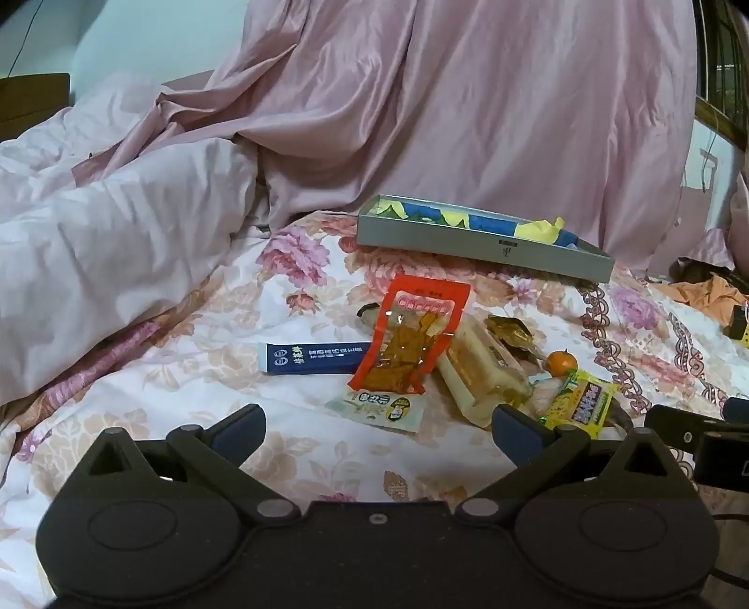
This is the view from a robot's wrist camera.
The distance from the rumpled pale pink duvet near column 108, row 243 to the dark blue flat stick packet near column 309, row 359 is 21.9 centimeters.
Judging from the image, the dark blue flat stick packet is about 9.6 centimeters long.
Measured in 3D, the distance from the flowered bedsheet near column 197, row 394 to the small pale green sachet near column 379, row 410 is 14.7 centimeters.
Relative to the camera, the rumpled pale pink duvet sits at a depth of 23.7 centimeters.
From the lens, the small pale green sachet is about 27.2 centimeters away.
